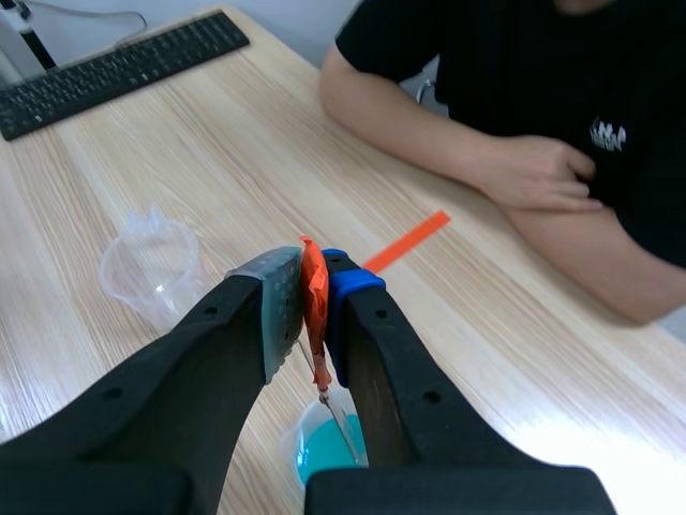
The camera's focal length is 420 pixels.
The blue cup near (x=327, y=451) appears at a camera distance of 364 millimetres.
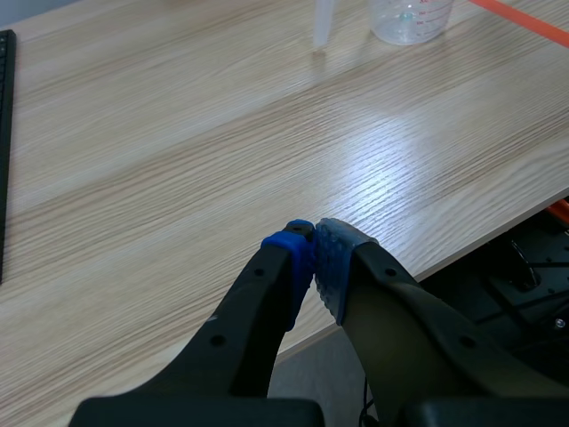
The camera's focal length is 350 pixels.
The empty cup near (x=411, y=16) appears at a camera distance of 316 millimetres.
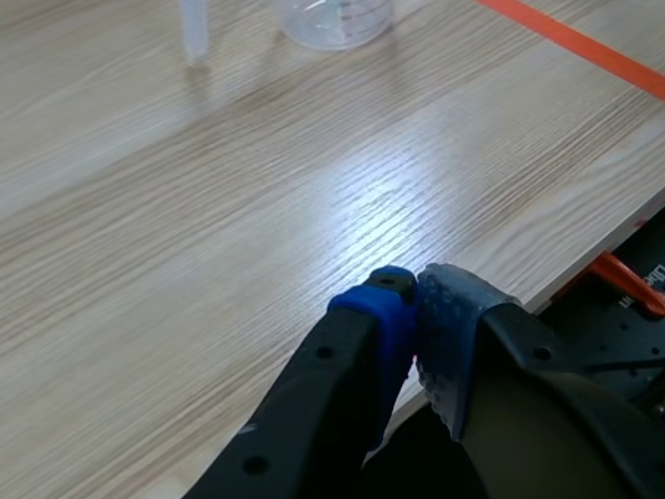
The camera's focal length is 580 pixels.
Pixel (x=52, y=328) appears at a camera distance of 259 millimetres.
